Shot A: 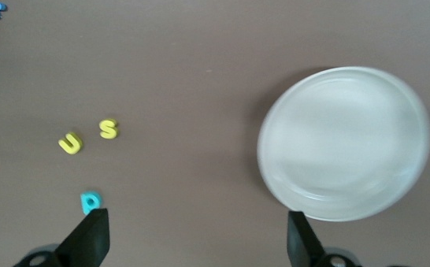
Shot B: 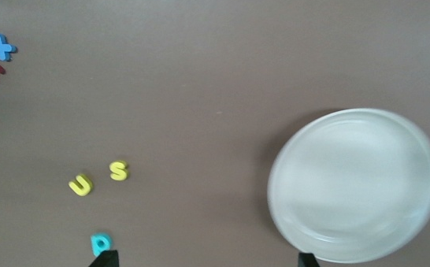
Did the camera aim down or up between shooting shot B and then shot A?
down
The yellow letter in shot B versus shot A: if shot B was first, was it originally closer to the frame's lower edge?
yes
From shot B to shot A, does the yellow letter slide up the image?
yes
